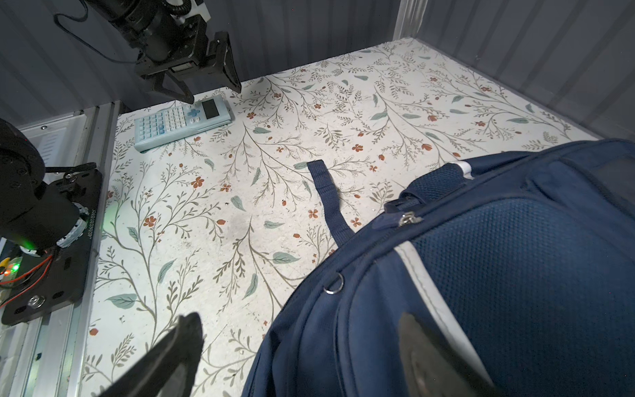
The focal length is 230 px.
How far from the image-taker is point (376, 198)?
31.3 centimetres

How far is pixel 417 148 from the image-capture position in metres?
0.368

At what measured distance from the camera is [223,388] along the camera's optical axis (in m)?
0.197

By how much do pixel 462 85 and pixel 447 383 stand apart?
53.0 cm

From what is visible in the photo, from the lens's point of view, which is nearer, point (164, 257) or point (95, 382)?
point (95, 382)

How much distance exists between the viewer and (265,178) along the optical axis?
333 mm

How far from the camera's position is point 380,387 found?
0.383 ft

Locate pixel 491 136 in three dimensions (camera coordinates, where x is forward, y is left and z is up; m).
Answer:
(0.381, -0.273, 0.092)

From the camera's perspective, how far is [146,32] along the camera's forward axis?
24.7cm

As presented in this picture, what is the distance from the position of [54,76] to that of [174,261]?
0.447 metres

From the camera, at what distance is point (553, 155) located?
7.22 inches

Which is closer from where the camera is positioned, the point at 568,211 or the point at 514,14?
the point at 568,211

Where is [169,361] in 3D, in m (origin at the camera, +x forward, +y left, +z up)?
(0.068, 0.045, -0.046)

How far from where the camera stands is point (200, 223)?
0.290 metres

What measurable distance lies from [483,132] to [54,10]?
0.713m

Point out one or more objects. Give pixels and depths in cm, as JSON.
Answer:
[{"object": "calculator", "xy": [183, 120], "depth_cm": 38.6}]

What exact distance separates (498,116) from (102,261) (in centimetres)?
61.7

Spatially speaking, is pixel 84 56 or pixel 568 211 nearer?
pixel 568 211
